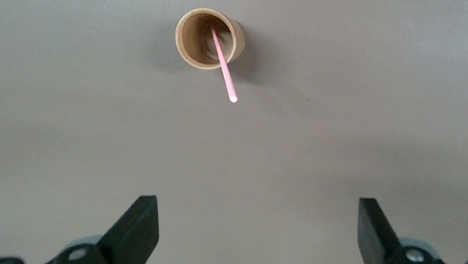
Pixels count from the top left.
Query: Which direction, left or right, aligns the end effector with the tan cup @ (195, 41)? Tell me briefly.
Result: The tan cup @ (195, 41) is positioned to the gripper's left.
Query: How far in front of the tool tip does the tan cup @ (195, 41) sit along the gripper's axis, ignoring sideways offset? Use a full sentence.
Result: For the fingertips to be even with the tan cup @ (195, 41), the arm must advance 15.0 inches.
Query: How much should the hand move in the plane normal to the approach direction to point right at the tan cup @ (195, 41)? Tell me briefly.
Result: You'd move 4.9 inches left and 3.1 inches up.
